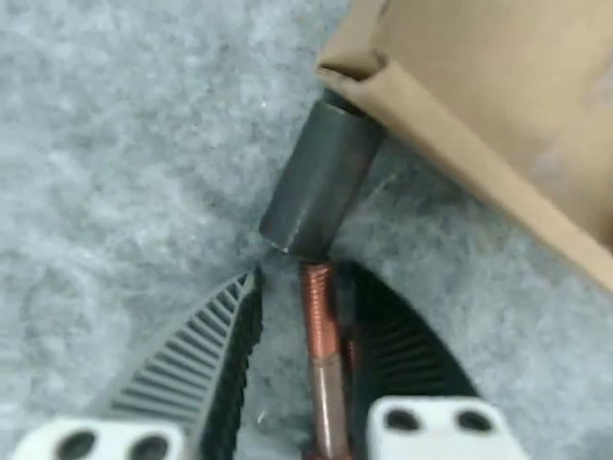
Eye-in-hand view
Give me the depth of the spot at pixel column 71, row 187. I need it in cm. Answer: 10.3
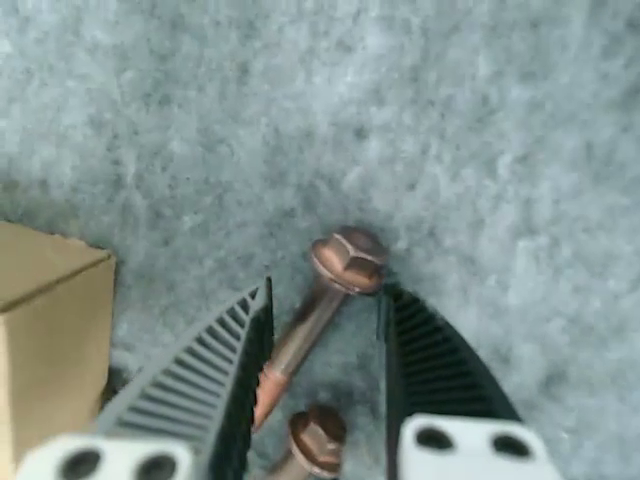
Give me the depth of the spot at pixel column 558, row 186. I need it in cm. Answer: 11.4
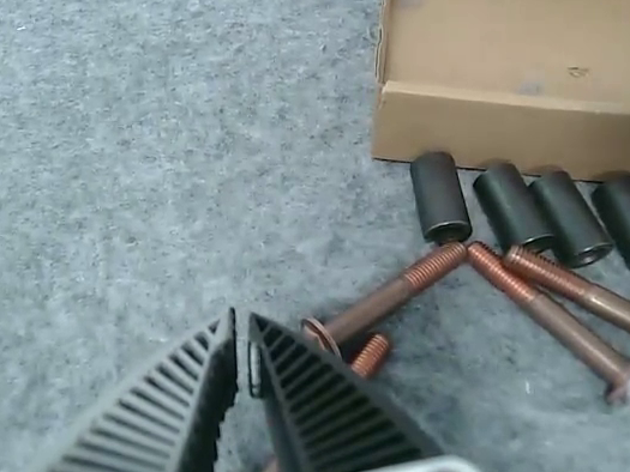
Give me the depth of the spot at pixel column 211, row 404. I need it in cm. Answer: 10.2
